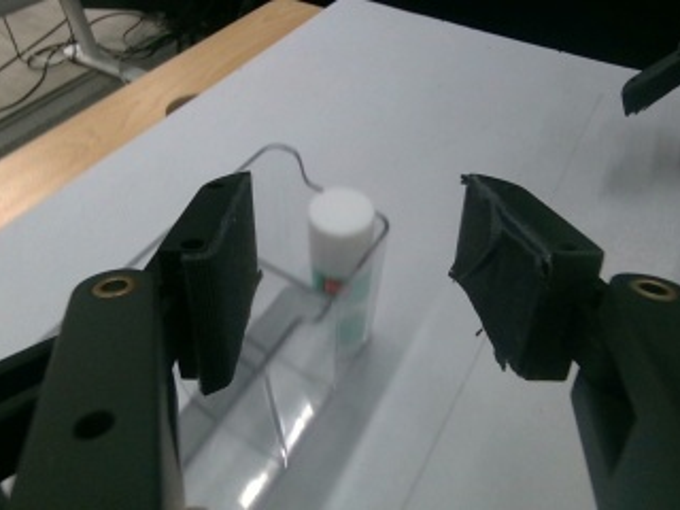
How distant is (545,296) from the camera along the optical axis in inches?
3.30

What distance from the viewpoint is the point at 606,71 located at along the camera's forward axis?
0.442 meters

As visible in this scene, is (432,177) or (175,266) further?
(432,177)

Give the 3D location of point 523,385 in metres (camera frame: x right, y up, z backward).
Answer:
(0.094, -0.067, -0.239)

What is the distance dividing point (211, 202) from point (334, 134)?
286 mm

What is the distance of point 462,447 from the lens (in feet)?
0.713

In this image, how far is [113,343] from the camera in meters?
0.064

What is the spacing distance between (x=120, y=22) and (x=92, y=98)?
0.622 metres

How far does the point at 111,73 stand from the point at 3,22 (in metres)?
0.794

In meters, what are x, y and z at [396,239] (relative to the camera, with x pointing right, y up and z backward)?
(0.036, 0.010, -0.303)

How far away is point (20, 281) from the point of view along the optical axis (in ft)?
0.894

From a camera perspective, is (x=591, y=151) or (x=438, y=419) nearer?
(x=438, y=419)

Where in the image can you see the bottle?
(343, 264)

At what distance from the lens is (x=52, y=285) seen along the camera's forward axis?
272 millimetres

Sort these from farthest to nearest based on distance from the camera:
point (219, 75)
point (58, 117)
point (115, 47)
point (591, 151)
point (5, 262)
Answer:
point (115, 47), point (58, 117), point (219, 75), point (591, 151), point (5, 262)

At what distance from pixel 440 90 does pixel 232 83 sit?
0.189 meters

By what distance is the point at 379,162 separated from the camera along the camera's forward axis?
1.153ft

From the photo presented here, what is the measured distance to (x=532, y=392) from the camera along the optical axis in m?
0.237
